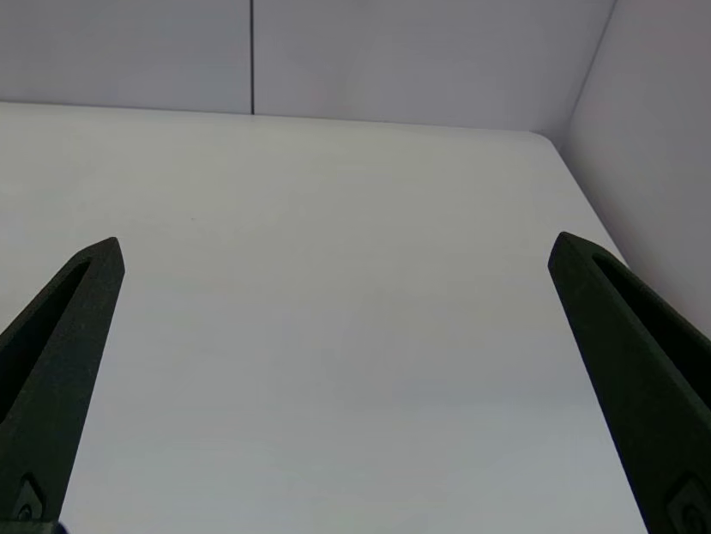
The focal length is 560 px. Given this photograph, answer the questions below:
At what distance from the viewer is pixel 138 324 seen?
1.320ft

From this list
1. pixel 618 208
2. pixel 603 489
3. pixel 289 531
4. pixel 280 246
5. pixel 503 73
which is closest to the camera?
pixel 289 531

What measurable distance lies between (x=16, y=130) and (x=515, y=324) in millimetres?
608

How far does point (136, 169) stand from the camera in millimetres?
584

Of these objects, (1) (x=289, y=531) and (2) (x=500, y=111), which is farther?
(2) (x=500, y=111)

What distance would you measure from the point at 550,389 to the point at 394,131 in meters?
0.410

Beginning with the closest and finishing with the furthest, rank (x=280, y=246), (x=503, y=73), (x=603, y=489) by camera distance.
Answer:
(x=603, y=489) < (x=280, y=246) < (x=503, y=73)

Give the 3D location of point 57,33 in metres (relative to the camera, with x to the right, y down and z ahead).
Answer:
(-0.355, -0.279, 0.622)

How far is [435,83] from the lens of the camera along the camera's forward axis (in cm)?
68.6

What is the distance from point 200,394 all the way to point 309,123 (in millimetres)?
443

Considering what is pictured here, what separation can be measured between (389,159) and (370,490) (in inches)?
16.34

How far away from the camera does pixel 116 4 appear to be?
60.7 centimetres

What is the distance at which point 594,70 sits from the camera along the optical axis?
0.669 metres

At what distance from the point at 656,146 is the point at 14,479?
59.7 cm

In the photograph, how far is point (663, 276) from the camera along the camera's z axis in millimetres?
525

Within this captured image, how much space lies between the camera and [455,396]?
15.13 inches

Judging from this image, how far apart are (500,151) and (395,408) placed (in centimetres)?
41.8

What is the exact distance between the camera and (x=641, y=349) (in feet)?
0.317

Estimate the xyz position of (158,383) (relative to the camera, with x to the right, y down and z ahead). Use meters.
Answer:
(-0.135, 0.079, 0.362)

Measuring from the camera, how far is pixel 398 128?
28.30 inches

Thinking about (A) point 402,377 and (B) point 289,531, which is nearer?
(B) point 289,531

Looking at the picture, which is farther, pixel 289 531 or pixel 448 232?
pixel 448 232

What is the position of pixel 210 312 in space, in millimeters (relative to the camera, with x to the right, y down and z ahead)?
(-114, 35, 421)
